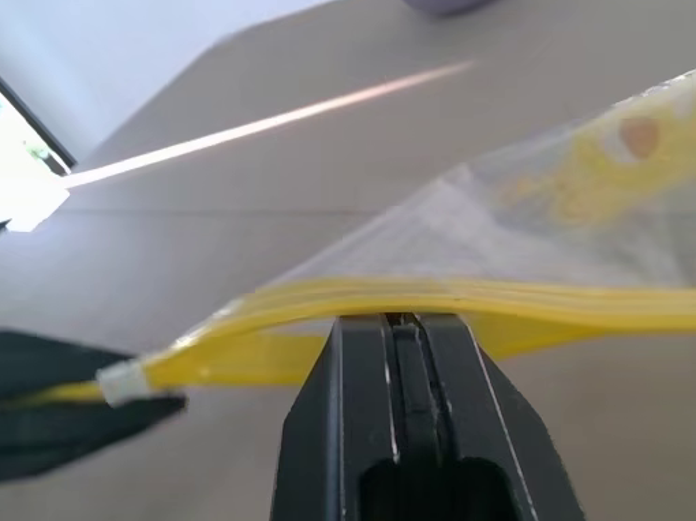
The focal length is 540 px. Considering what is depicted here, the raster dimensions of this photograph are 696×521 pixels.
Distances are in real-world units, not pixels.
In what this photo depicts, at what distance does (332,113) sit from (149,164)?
0.747 feet

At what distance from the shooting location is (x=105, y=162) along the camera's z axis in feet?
2.069

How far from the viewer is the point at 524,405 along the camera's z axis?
0.067m

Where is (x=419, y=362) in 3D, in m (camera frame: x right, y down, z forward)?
(0.010, 0.014, 0.073)

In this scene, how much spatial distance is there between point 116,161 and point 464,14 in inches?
16.10

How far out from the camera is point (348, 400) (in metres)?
0.065

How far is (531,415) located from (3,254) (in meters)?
0.632

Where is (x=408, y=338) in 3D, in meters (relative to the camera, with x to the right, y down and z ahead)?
(0.009, 0.011, 0.078)

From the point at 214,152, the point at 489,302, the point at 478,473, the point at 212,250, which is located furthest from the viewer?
the point at 214,152

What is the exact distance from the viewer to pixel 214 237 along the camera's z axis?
0.367m

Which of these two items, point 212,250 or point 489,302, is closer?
point 489,302

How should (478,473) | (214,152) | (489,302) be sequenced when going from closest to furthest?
(478,473)
(489,302)
(214,152)

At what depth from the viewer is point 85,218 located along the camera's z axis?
522 mm

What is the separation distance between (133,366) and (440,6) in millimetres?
433

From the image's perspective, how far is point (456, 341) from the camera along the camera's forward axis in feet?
0.246

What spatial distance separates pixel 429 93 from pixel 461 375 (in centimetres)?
34.3

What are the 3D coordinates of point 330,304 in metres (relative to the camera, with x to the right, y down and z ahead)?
(-0.003, 0.008, 0.098)

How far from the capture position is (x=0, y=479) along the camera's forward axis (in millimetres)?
136

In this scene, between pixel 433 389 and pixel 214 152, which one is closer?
pixel 433 389

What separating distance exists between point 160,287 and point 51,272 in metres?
0.174

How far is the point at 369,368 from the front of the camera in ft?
0.228

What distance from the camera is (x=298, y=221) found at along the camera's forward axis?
33.3cm

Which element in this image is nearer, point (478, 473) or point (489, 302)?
point (478, 473)
